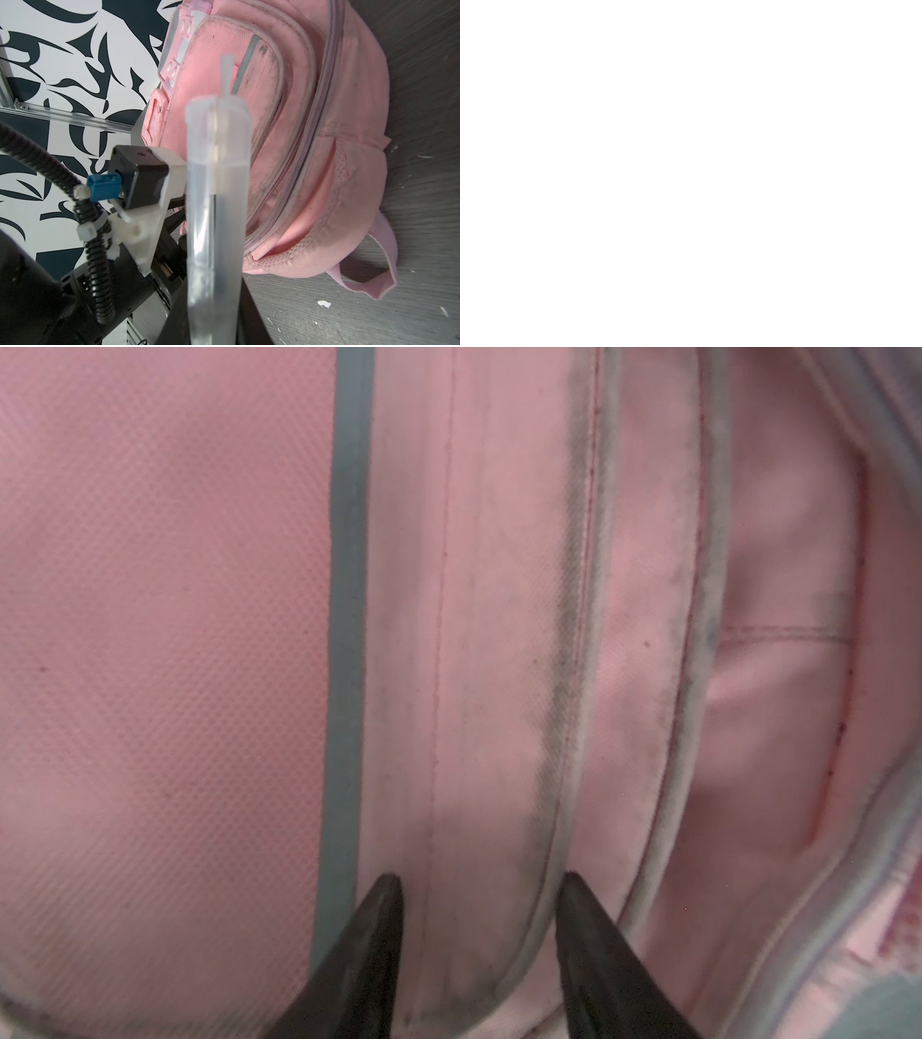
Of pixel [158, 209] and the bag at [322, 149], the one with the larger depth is the bag at [322, 149].
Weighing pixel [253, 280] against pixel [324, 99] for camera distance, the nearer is pixel [324, 99].
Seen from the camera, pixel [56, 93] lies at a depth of 62.2 cm.
